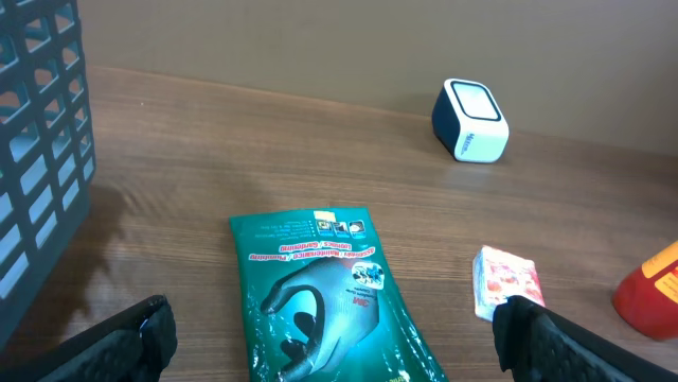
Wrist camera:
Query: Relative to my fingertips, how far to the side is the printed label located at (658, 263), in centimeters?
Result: right: 29.0 cm
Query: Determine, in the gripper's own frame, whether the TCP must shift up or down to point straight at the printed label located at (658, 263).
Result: down
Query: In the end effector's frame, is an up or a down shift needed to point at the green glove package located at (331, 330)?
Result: down
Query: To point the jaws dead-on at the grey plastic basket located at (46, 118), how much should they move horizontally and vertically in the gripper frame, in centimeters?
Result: left: 17.8 cm / up: 2.2 cm
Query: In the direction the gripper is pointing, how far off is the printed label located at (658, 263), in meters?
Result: about 0.180 m
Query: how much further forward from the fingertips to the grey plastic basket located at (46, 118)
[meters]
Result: about 0.133 m
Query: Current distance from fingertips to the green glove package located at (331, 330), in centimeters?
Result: about 16.3 cm
